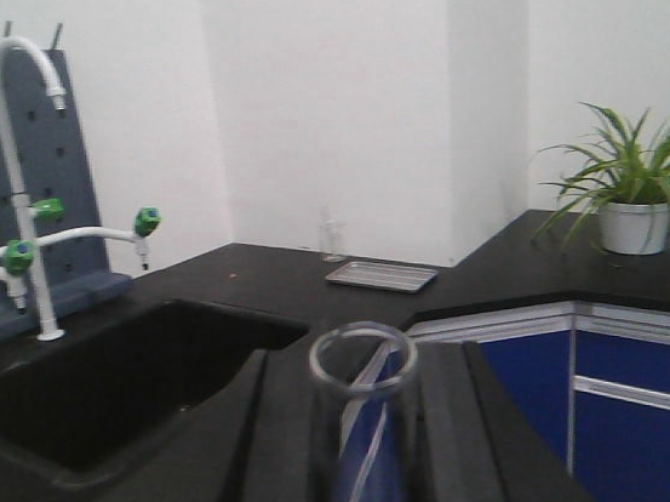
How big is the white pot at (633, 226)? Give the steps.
Real span ≈ 12.2 cm
Opposite edges: (633, 254), (634, 205)
Span in pixels = √((634 − 633)² + (254 − 205)²) = 49 px
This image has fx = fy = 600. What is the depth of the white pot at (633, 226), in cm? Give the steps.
Distance = focal length × real span / span in pixels = 600 × 12.2 / 49 = 149.4 cm
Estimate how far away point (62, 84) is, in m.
1.26
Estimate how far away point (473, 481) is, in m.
0.08
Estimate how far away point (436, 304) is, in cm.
120.2
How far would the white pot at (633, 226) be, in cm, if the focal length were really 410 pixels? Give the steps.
Distance = focal length × real span / span in pixels = 410 × 12.2 / 49 = 102.1 cm
